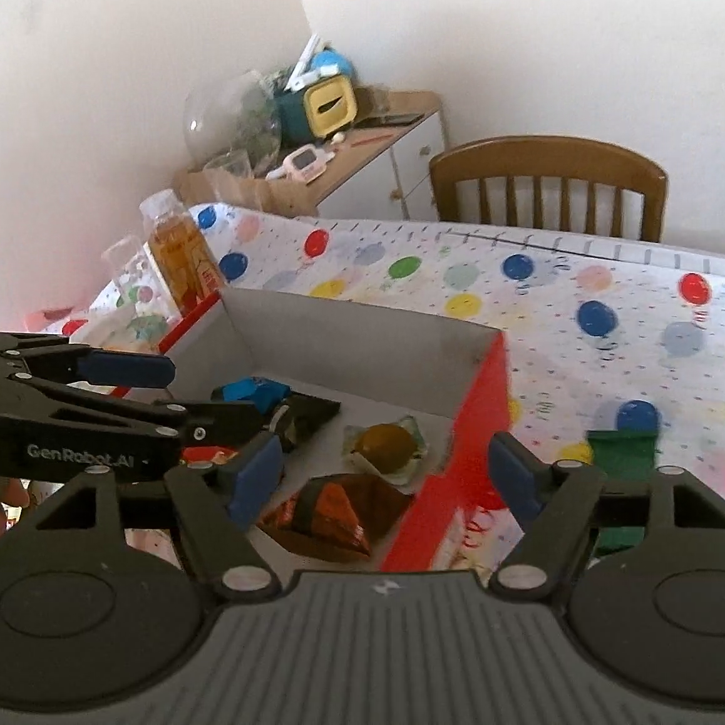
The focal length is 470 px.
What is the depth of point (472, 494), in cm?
29.2
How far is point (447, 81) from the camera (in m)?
1.07
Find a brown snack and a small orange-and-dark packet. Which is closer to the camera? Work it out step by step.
Brown snack: at (388, 446), depth ≈ 34.1 cm
Small orange-and-dark packet: at (335, 517), depth ≈ 26.0 cm
Depths: 26.0 < 34.1
Closer: small orange-and-dark packet
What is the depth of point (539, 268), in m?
0.51
